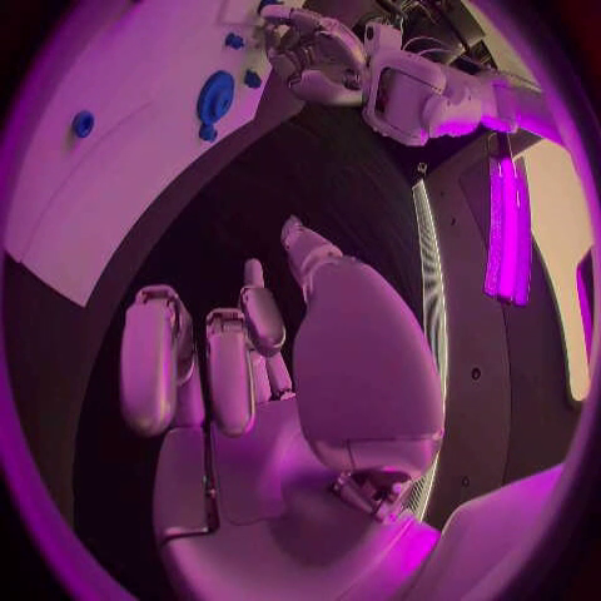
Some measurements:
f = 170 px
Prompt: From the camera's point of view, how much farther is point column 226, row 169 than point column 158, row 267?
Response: 97 mm

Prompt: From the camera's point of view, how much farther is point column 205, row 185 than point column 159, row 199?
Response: 110 mm

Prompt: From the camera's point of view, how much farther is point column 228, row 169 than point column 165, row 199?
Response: 138 mm

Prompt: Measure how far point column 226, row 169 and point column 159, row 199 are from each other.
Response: 196 mm

